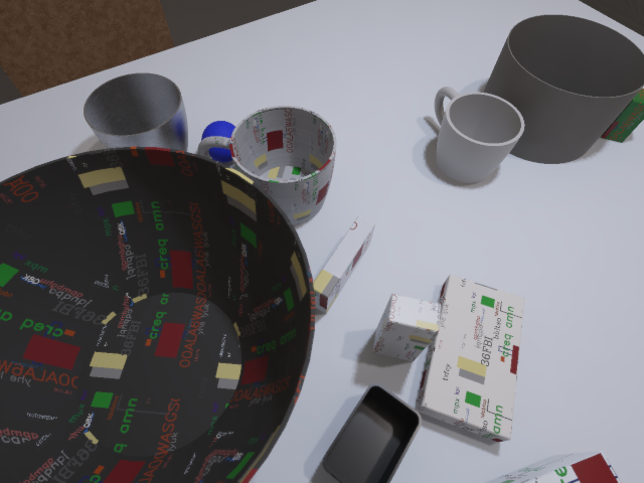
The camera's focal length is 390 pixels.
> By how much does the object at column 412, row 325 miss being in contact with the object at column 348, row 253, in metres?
About 0.04 metres
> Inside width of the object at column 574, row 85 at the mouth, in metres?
About 0.14 metres
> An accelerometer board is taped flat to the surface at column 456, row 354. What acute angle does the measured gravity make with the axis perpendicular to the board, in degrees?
About 0°
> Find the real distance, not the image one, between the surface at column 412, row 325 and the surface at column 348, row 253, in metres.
About 0.09 metres
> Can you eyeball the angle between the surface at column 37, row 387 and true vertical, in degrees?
About 35°
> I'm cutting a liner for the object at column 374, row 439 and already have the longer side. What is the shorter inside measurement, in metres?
About 0.04 metres
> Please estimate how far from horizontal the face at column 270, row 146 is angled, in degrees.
About 83°
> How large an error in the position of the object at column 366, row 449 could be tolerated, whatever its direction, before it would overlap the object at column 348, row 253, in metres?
About 0.07 metres
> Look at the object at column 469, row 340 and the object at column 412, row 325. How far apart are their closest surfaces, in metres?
About 0.01 metres
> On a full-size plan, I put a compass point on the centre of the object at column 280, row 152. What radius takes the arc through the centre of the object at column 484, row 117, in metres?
About 0.20 metres
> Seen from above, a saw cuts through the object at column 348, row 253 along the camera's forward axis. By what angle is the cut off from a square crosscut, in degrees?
About 59°
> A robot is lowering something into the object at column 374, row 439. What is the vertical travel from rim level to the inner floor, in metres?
About 0.04 metres
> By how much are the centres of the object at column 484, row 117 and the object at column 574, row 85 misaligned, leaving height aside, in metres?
About 0.12 metres
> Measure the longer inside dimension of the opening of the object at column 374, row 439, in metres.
About 0.06 metres
